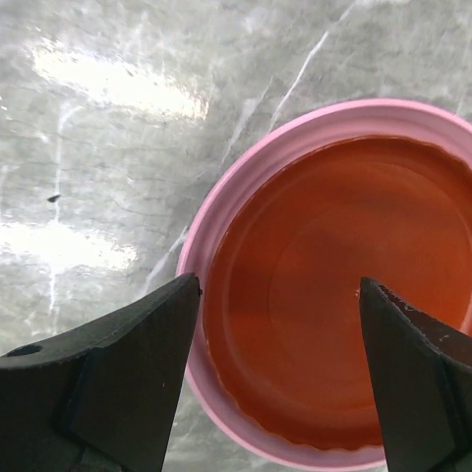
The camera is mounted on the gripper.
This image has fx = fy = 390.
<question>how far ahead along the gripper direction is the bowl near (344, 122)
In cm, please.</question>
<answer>7.9 cm.</answer>
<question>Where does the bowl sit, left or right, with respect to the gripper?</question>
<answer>Right.</answer>
